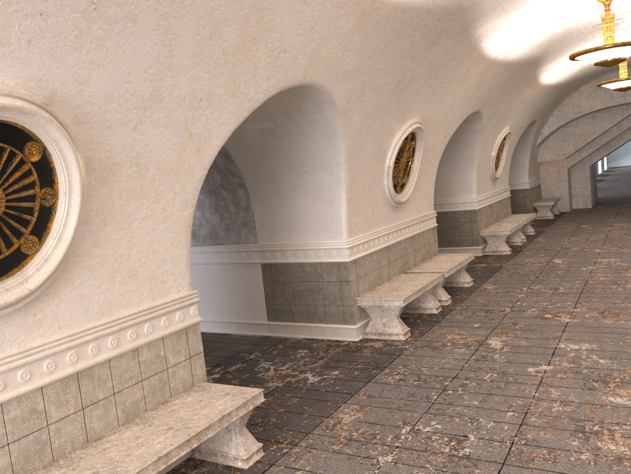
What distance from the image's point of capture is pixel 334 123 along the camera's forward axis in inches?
242

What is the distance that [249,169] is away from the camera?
7.21 metres

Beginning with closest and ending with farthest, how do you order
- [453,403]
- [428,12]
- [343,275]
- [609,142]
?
[453,403] → [428,12] → [343,275] → [609,142]

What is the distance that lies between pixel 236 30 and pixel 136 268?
180 centimetres

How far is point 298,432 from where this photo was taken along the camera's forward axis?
4658 millimetres

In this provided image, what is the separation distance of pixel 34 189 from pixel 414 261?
21.0 feet

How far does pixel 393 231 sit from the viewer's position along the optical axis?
809cm

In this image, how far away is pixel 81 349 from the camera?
3650 mm

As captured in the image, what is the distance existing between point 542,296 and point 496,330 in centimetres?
176

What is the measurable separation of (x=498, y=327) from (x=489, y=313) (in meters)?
0.69

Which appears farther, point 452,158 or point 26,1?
point 452,158

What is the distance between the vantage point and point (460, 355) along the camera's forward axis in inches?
240

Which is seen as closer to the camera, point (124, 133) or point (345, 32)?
point (124, 133)

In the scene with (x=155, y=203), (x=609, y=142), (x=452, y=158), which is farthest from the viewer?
(x=609, y=142)

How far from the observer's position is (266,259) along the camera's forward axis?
7.51 meters

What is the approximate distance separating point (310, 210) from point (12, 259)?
4.08m

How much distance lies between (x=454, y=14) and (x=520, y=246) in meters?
7.59

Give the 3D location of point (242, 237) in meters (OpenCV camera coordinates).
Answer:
(-0.96, 0.01, 7.65)

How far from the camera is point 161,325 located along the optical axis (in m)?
4.25

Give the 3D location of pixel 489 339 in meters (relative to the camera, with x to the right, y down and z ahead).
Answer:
(1.95, 1.15, 6.52)

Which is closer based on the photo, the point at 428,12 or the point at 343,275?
the point at 428,12

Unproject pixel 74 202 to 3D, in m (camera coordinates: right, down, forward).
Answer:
(-1.42, -0.20, 3.41)

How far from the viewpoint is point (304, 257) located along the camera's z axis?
23.7 feet
